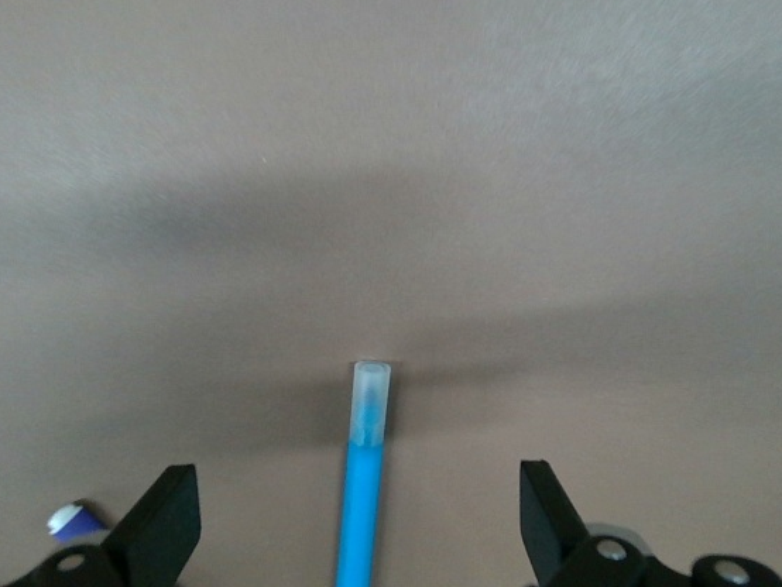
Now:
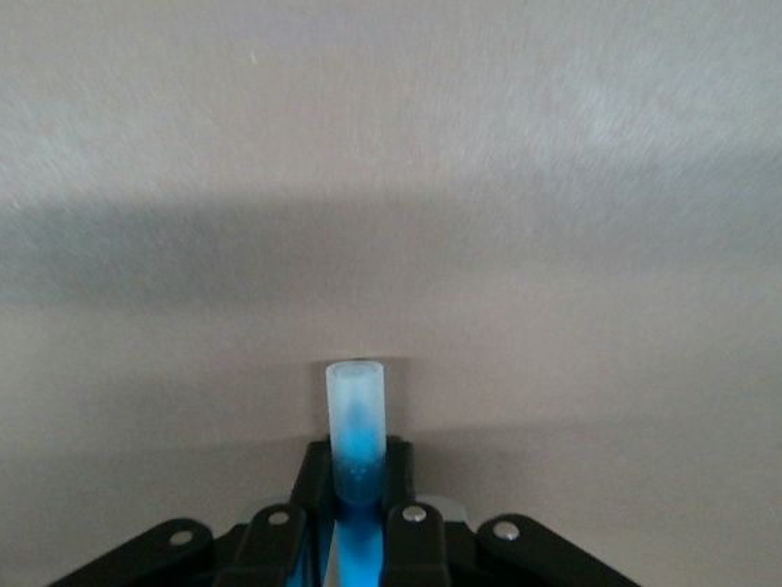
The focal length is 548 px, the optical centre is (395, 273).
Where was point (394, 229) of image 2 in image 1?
[368, 261]
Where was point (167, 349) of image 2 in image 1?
[229, 350]
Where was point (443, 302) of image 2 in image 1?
[405, 305]
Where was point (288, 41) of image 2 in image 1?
[285, 146]
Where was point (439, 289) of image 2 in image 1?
[402, 297]
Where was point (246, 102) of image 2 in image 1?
[262, 188]
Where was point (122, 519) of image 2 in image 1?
[212, 462]
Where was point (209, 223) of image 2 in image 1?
[247, 268]
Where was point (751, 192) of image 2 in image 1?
[605, 215]
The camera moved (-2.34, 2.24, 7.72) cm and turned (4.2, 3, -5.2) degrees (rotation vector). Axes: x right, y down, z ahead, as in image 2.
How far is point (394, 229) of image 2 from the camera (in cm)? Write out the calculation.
In image 1: (368, 261)
Lens distortion: small
With the camera's turn undone = (368, 261) rotated by (-4.2, -3, 5.2) degrees = (339, 297)
Shift in y = 297 - 229 = 68 px
Pixels from centre = 297 - 273 = 24 px
Depth = (focal length * move down - pixels from centre * move ahead) / shift = (548 * 2.24 - 24 * 7.72) / 68 = (1227.52 - 185.28) / 68 = 1042.24 / 68 = 15.3 cm
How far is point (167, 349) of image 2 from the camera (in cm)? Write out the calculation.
In image 1: (229, 350)
Lens distortion: small
With the camera's turn undone = (229, 350) rotated by (-4.2, -3, 5.2) degrees = (187, 376)
Shift in y = 376 - 349 = 27 px
Pixels from centre = 376 - 273 = 103 px
Depth = (focal length * move down - pixels from centre * move ahead) / shift = (548 * 2.24 - 103 * 7.72) / 27 = (1227.52 - 795.16) / 27 = 432.36 / 27 = 16.0 cm
